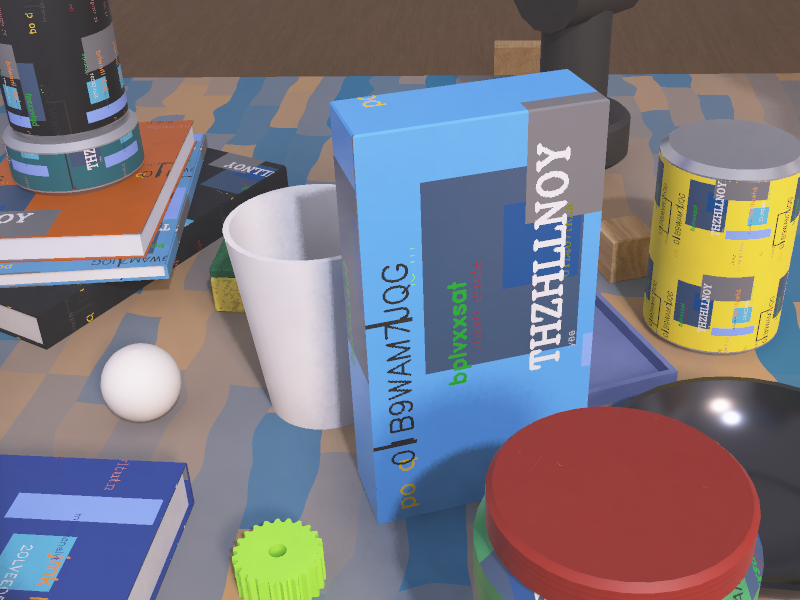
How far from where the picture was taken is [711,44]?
3.764 meters

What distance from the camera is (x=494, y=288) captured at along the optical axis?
403 millimetres

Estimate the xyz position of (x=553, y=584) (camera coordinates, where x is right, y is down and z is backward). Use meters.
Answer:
(0.041, 0.076, -0.271)

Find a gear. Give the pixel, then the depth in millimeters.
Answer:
[279,562], 411 millimeters

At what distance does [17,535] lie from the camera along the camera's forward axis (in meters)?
0.419

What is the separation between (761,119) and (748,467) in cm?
44.9

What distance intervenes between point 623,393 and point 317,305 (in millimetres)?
168

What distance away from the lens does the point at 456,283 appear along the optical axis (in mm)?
397

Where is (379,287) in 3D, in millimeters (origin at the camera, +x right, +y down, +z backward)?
(-8, -5, -388)

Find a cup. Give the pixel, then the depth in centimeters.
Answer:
(295, 300), 45.9 centimeters

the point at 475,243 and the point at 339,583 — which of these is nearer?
the point at 475,243

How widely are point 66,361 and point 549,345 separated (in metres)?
0.289

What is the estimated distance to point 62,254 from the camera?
1.981 ft

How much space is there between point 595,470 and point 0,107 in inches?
30.94

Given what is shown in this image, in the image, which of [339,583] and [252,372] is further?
[252,372]

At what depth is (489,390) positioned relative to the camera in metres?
0.429

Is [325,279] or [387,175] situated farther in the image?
[325,279]

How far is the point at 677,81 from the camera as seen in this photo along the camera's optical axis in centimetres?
91.5

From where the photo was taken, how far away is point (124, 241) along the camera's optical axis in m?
0.599
